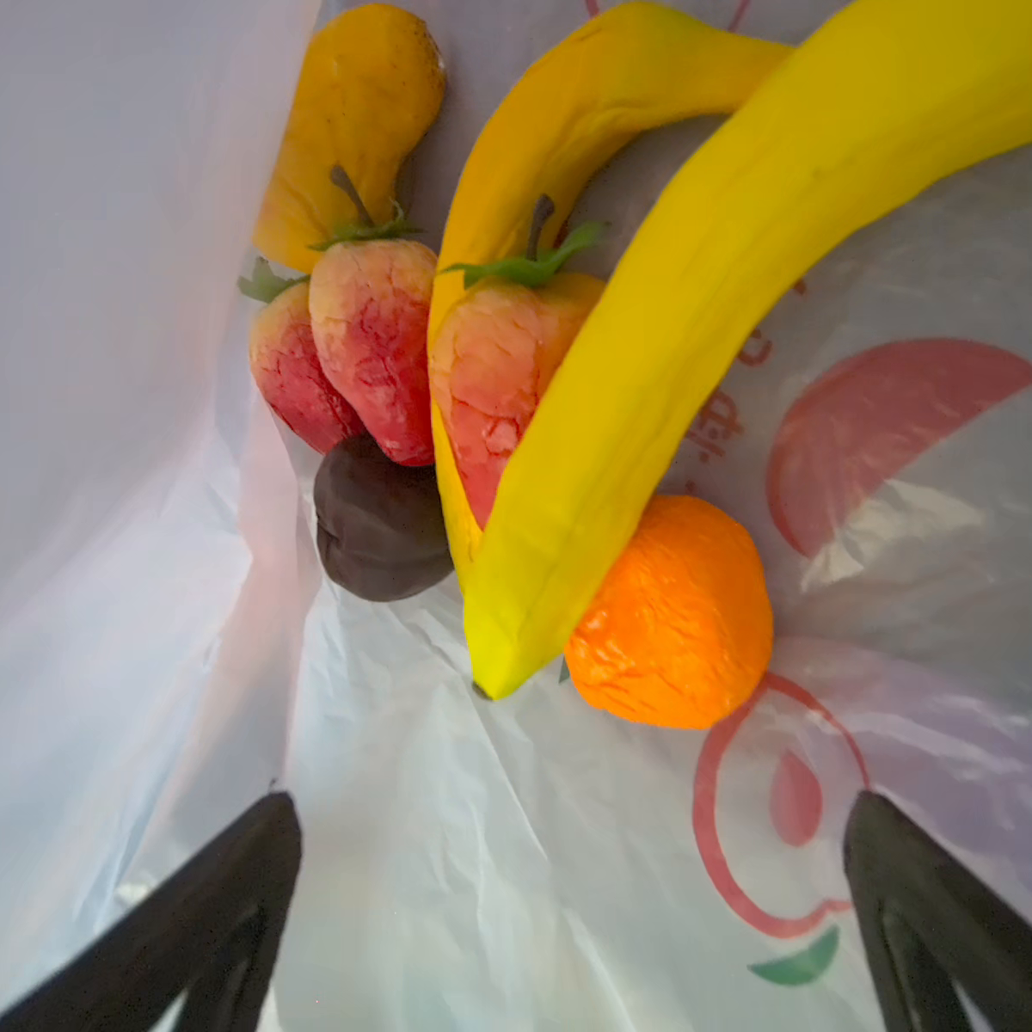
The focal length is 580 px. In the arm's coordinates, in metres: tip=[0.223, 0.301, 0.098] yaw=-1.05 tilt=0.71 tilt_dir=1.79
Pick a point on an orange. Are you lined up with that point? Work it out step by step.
Orange: at (672, 616)
Spot straight below the gripper: (713, 686)
Error right in the picture ≈ -0.010 m
Error up in the picture ≈ 0.015 m
Picture right, in the arm's axes = (cos(yaw), sin(yaw)) = (cos(-1.05), sin(-1.05)) = (0.498, -0.867)
Picture up, in the arm's axes = (-sin(yaw), cos(yaw)) = (0.867, 0.498)
Move = error right × picture right + error up × picture up = -0.010 × (0.498, -0.867) + 0.015 × (0.867, 0.498) = (0.008, 0.016) m
Goal = tip + move = (0.223, 0.301) + (0.008, 0.016) = (0.231, 0.317) m
Distance to move = √(0.008² + 0.016²) = 0.018 m
Lined up (within 0.02 m)? 0.018 < 0.02, so yes
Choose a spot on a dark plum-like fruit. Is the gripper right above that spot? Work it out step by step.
Dark plum-like fruit: at (379, 526)
Spot straight below the gripper: (713, 686)
Error right in the picture ≈ -0.117 m
Error up in the picture ≈ 0.014 m
Picture right, in the arm's axes = (cos(yaw), sin(yaw)) = (cos(-1.05), sin(-1.05)) = (0.498, -0.867)
Picture up, in the arm's axes = (-sin(yaw), cos(yaw)) = (0.867, 0.498)
Move = error right × picture right + error up × picture up = -0.117 × (0.498, -0.867) + 0.014 × (0.867, 0.498) = (-0.046, 0.108) m
Goal = tip + move = (0.223, 0.301) + (-0.046, 0.108) = (0.177, 0.409) m
Distance to move = √((-0.046)² + 0.108²) = 0.117 m
Lined up (within 0.02 m)? 0.117 ≥ 0.02, so no
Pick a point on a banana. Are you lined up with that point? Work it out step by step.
Banana: at (717, 313)
Spot straight below the gripper: (713, 686)
Error right in the picture ≈ -0.002 m
Error up in the picture ≈ 0.077 m
Picture right, in the arm's axes = (cos(yaw), sin(yaw)) = (cos(-1.05), sin(-1.05)) = (0.498, -0.867)
Picture up, in the arm's axes = (-sin(yaw), cos(yaw)) = (0.867, 0.498)
Move = error right × picture right + error up × picture up = -0.002 × (0.498, -0.867) + 0.077 × (0.867, 0.498) = (0.066, 0.040) m
Goal = tip + move = (0.223, 0.301) + (0.066, 0.040) = (0.289, 0.341) m
Distance to move = √(0.066² + 0.040²) = 0.077 m
Lined up (within 0.02 m)? 0.077 ≥ 0.02, so no
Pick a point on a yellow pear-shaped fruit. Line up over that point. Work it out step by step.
Yellow pear-shaped fruit: at (351, 117)
Spot straight below the gripper: (713, 686)
Error right in the picture ≈ -0.129 m
Error up in the picture ≈ 0.133 m
Picture right, in the arm's axes = (cos(yaw), sin(yaw)) = (cos(-1.05), sin(-1.05)) = (0.498, -0.867)
Picture up, in the arm's axes = (-sin(yaw), cos(yaw)) = (0.867, 0.498)
Move = error right × picture right + error up × picture up = -0.129 × (0.498, -0.867) + 0.133 × (0.867, 0.498) = (0.051, 0.178) m
Goal = tip + move = (0.223, 0.301) + (0.051, 0.178) = (0.274, 0.479) m
Distance to move = √(0.051² + 0.178²) = 0.185 m
Lined up before the move (within 0.02 m)? 0.185 ≥ 0.02, so no
